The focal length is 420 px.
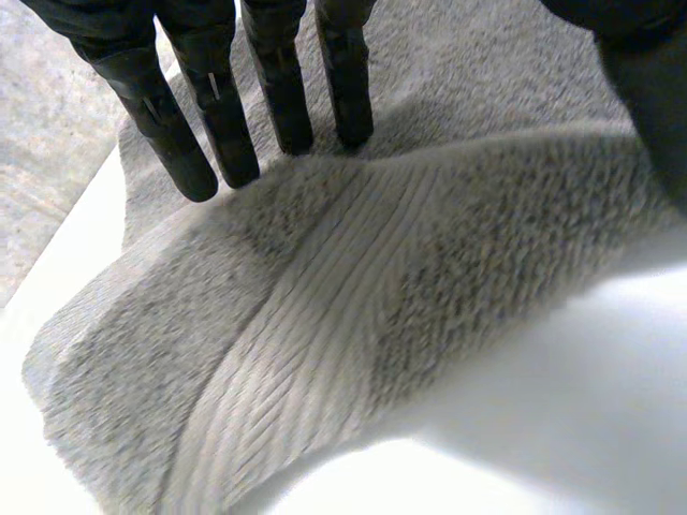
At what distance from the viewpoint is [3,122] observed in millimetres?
549

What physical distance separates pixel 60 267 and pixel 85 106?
27.9cm

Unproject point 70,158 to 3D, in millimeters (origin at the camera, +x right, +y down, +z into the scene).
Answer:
(-396, -149, 604)

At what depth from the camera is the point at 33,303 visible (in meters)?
0.480

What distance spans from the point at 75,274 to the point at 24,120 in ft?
0.916

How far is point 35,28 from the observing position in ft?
1.905

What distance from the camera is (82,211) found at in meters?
0.559

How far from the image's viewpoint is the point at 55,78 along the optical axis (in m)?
0.594

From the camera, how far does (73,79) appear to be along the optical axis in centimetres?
61.1

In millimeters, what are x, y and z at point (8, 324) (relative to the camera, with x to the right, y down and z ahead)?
(-397, 75, 493)

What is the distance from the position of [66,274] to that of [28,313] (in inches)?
2.57

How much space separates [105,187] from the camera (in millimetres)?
553

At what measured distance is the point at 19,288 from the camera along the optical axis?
0.546 meters

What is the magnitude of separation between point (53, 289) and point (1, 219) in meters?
0.168

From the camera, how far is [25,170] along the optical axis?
56.3 cm

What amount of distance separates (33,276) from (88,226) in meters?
0.114

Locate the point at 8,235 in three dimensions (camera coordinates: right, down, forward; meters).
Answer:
(-0.441, -0.033, 0.547)
